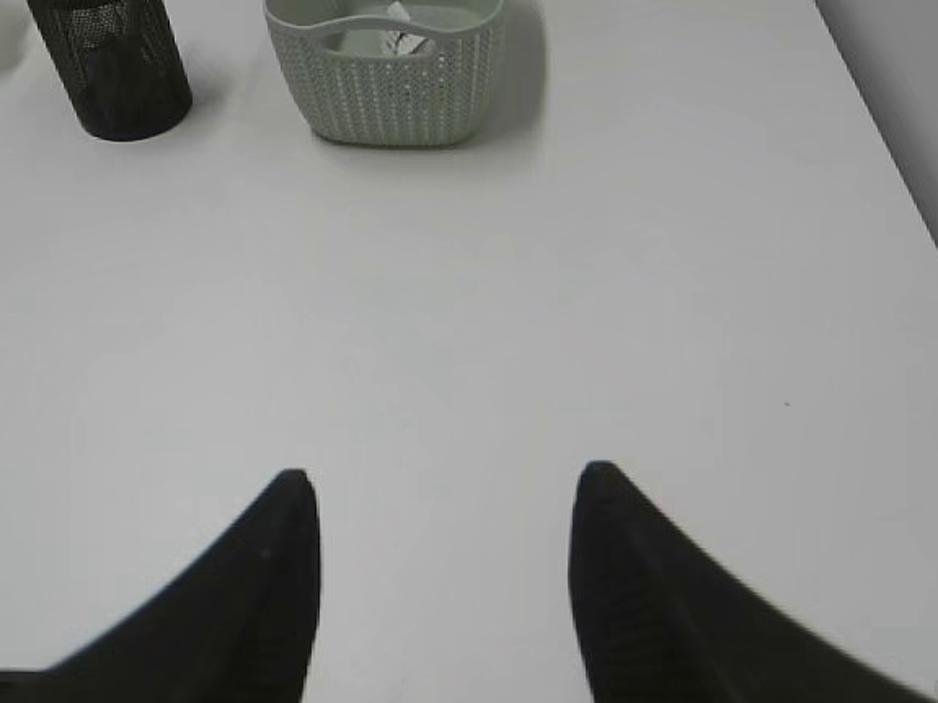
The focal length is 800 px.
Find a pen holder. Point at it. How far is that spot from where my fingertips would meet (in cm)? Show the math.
Where the fingertips would meet: pixel (449, 529), depth ≈ 12.1 cm
Pen holder: pixel (113, 67), depth ≈ 50.6 cm
Forward = object depth - fingertip depth = 50.6 - 12.1 = 38.5 cm
Right of the fingertips ≈ -21.4 cm
Down from the fingertips ≈ -21.0 cm
Total distance = √(forward² + right² + down²) = √(38.5² + (-21.4)² + (-21.0)²) = 48.8 cm
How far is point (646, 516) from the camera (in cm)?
10.0
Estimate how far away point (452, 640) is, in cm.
33.0
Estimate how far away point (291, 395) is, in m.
0.41
